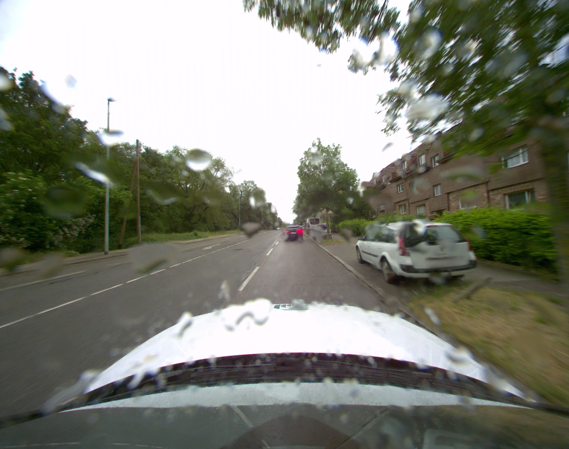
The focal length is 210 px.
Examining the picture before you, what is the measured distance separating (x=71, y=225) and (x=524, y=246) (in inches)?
823

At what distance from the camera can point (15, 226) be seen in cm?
1052

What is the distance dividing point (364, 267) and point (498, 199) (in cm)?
1377

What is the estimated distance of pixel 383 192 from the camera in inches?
1240

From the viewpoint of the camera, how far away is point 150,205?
2610cm

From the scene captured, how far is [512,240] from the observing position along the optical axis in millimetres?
5735

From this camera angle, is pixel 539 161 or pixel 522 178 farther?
pixel 522 178

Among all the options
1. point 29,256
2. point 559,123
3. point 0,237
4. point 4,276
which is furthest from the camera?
point 29,256

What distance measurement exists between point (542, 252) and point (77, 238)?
2240 centimetres

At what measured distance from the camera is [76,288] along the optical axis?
5.45 meters

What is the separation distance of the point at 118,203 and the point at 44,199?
167 inches

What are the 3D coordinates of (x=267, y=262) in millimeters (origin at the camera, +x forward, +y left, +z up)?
(8837, 855, -1602)

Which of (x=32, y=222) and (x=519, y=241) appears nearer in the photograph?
(x=519, y=241)

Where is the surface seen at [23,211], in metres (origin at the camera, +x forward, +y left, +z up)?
(11.03, 13.75, 0.60)

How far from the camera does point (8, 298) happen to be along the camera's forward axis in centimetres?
486

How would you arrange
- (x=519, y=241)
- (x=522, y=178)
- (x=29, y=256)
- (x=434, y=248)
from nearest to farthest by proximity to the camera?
(x=434, y=248)
(x=519, y=241)
(x=29, y=256)
(x=522, y=178)

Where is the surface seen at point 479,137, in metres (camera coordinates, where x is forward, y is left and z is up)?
(2.92, -2.63, 1.16)

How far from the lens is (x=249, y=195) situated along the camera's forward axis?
69821mm

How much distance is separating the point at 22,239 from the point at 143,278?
10.3 meters

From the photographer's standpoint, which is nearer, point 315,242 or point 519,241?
point 519,241

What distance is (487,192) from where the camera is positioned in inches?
592

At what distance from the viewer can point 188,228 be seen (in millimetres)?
49057

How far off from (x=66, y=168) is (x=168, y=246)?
8981 millimetres
